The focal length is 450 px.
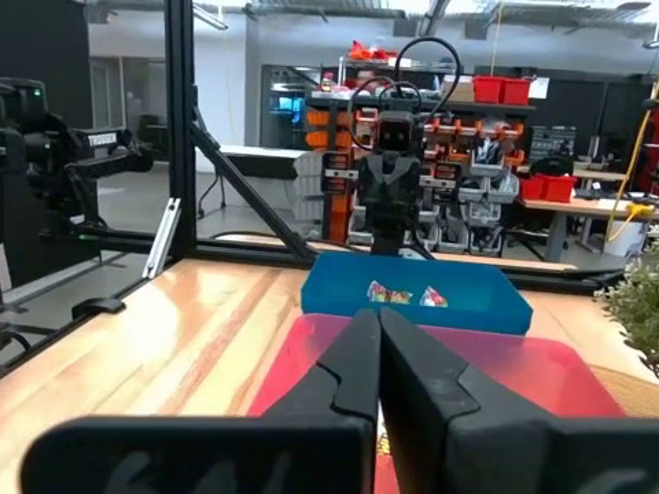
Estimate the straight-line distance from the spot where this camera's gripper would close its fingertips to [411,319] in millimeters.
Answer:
343

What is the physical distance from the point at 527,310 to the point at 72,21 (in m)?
3.019

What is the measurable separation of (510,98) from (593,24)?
8.790 feet

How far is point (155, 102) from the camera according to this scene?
4.341 metres

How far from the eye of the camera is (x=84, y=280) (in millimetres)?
2711

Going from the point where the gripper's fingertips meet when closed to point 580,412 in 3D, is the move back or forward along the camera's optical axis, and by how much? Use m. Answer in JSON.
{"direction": "forward", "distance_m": 0.241}

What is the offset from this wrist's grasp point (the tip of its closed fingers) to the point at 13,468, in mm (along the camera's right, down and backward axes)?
(-233, 137, -200)

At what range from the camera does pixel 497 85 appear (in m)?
2.097

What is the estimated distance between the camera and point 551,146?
329.9 centimetres

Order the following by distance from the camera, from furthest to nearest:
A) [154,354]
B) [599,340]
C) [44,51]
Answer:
[44,51]
[599,340]
[154,354]

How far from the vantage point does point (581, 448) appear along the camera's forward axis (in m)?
0.035

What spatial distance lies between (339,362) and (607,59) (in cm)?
490.9

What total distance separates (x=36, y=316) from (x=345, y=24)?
3.654 meters

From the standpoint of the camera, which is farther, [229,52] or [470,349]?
[229,52]

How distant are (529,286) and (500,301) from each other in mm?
212

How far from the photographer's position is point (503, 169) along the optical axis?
2083 mm

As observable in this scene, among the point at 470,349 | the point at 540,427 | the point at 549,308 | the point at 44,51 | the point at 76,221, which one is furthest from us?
the point at 44,51

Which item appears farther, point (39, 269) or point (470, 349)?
point (39, 269)

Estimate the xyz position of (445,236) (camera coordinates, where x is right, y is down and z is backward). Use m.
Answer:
(0.600, -0.053, -2.298)

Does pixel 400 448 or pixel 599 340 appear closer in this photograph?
pixel 400 448

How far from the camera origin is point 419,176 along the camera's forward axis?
567mm

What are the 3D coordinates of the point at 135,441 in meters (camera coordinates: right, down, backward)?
(-0.015, 0.015, -0.035)

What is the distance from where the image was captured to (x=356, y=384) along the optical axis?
6.7 cm

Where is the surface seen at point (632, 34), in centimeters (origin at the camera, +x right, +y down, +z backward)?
(268.6, -188.2, -389.7)

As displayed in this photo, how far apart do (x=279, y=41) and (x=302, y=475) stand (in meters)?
4.845

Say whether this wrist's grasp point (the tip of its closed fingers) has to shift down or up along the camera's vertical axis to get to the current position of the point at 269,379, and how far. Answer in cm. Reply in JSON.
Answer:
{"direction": "down", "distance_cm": 7.8}

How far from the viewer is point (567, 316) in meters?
0.631
